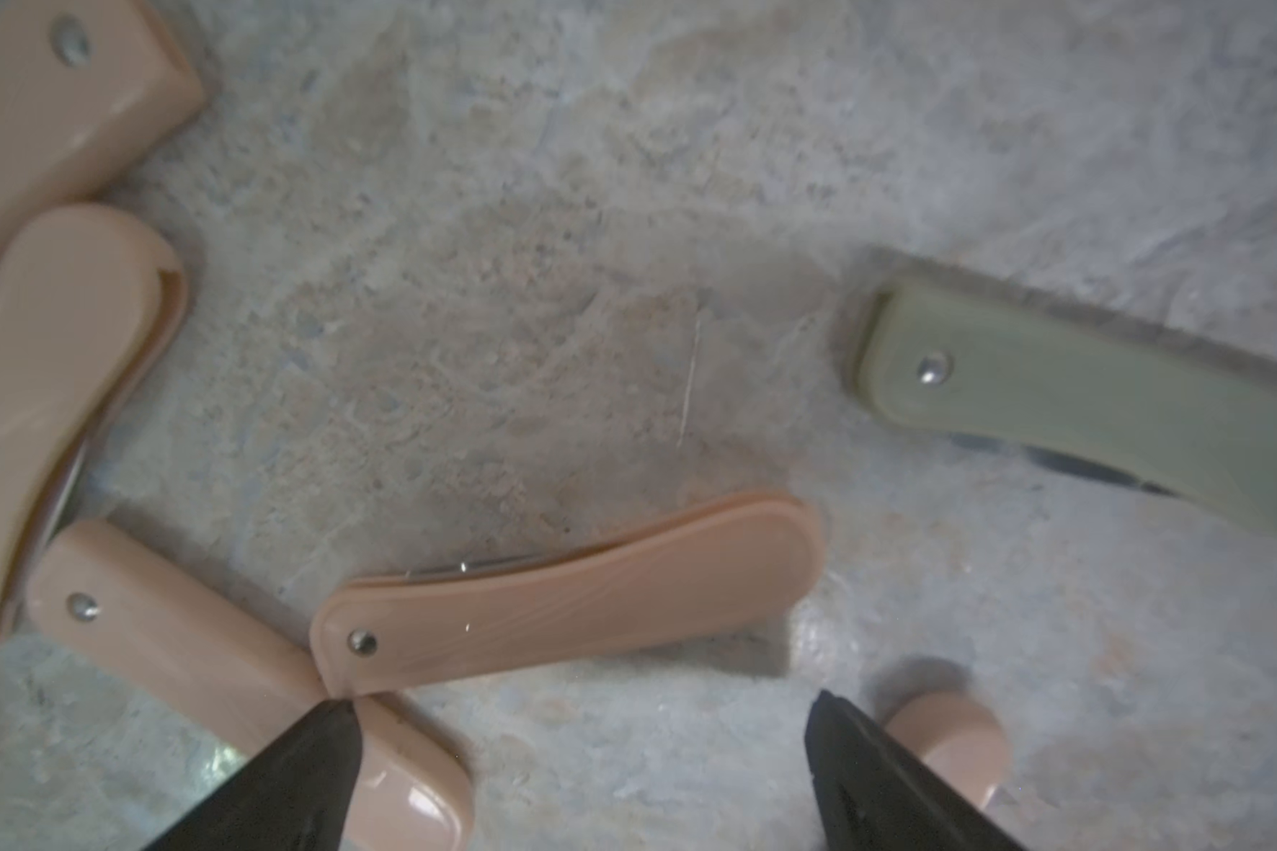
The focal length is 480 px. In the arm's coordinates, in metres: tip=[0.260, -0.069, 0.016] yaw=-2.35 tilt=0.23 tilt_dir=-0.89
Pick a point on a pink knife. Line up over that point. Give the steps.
Pink knife: pixel (563, 607)
Where the gripper would land: (586, 684)
Error right in the picture ≈ -0.005 m
Error up in the picture ≈ 0.019 m
Picture right, in the arm's axes = (cos(yaw), sin(yaw)) = (cos(-2.35), sin(-2.35)) = (-0.703, -0.711)
Picture up, in the arm's axes = (-sin(yaw), cos(yaw)) = (0.711, -0.703)
Move = error right · picture right + error up · picture up = -0.005 · (-0.703, -0.711) + 0.019 · (0.711, -0.703) = (0.017, -0.010) m
New position = tip + move = (0.260, -0.069) + (0.017, -0.010) = (0.277, -0.079) m
Length of the move = √(0.017² + (-0.010)²) = 0.01972 m
Lined up already (within 0.02 m)? 0.01972 < 0.02, so yes
